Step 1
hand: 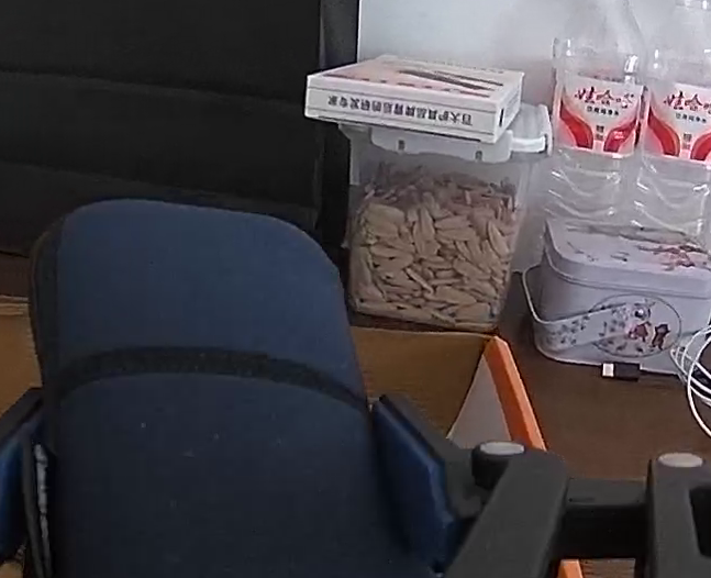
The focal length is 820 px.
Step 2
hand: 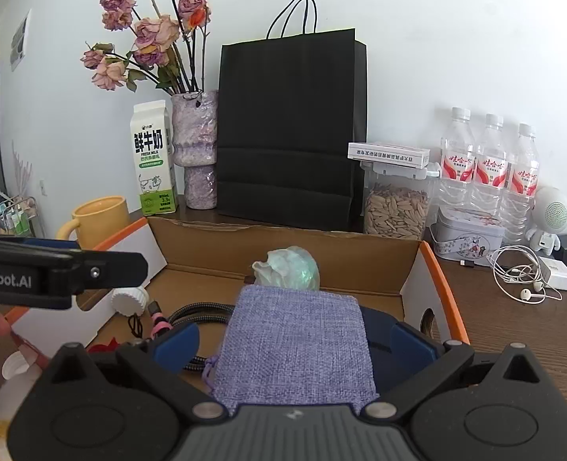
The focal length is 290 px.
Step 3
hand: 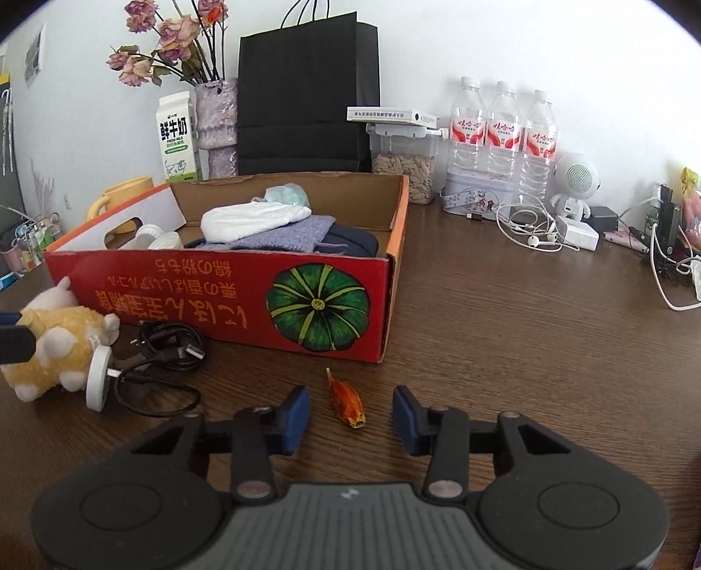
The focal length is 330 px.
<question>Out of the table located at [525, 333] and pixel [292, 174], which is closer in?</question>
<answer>table located at [525, 333]</answer>
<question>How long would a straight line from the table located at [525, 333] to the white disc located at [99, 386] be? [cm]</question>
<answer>28.6</answer>
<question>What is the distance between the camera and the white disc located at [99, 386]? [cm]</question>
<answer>13.8</answer>
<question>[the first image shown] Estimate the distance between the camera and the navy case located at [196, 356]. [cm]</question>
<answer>12.2</answer>
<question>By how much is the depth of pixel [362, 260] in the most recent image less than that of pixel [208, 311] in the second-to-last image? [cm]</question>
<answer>12.1</answer>
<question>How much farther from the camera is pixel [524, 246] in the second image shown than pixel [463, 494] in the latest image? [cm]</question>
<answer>34.4</answer>
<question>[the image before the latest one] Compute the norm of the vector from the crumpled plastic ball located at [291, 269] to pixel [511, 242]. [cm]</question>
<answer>41.1</answer>
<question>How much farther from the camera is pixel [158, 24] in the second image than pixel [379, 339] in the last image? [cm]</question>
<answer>19.2</answer>
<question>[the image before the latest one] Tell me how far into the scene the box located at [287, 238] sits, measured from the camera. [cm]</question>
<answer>30.5</answer>
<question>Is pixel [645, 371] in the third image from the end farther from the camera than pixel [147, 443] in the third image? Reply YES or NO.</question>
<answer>YES.</answer>
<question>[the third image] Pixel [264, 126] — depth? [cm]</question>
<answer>50.8</answer>
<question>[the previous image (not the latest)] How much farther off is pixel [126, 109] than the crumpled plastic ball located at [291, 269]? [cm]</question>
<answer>47.4</answer>
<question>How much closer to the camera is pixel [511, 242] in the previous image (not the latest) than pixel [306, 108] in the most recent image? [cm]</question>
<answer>6.5</answer>
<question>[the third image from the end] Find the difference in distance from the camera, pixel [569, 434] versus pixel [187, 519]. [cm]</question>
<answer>29.4</answer>
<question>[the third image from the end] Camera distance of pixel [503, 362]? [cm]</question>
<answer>30.6</answer>
